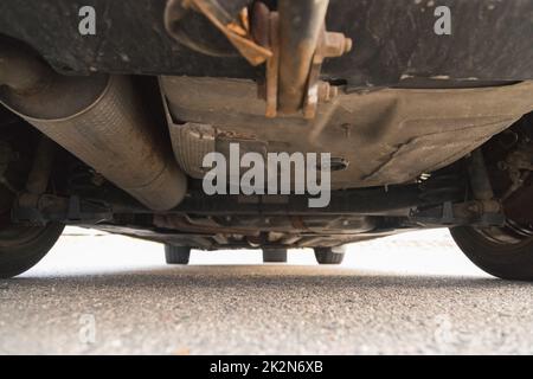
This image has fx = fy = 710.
Input: What's the range from the camera to the car tire at (328, 256)?
(a) 138 cm
(b) 485 cm
(c) 74 cm
(d) 259 cm
Output: b
Input: What's the range from the camera to pixel (114, 153)?
(a) 236 cm
(b) 344 cm
Output: a
Input: What's the range from the camera to pixel (458, 47)?
(a) 398 cm
(b) 211 cm
Output: b
Input: What's the range from the camera to pixel (200, 205)?
(a) 278 cm
(b) 169 cm
Output: a
